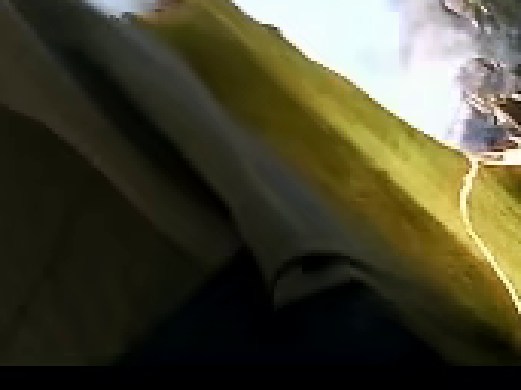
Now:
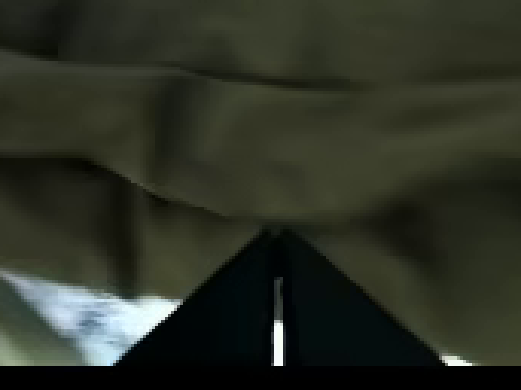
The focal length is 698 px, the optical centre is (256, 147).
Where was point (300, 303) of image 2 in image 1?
on the gripper
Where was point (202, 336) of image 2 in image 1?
on the gripper
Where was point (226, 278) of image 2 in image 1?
on the gripper
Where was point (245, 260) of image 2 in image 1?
on the gripper
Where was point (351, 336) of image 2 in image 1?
on the gripper
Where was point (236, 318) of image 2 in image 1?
on the gripper
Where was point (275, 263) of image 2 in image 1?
on the gripper
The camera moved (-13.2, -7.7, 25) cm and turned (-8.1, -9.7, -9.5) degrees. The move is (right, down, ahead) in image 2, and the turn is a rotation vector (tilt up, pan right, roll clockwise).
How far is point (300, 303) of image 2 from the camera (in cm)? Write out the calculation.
Same point in image 1: it moves with the camera, so can't triangulate
Estimated depth ~ 12.7 cm
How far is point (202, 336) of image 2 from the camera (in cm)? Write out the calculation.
Same point in image 1: it moves with the camera, so can't triangulate
Estimated depth ~ 10.9 cm
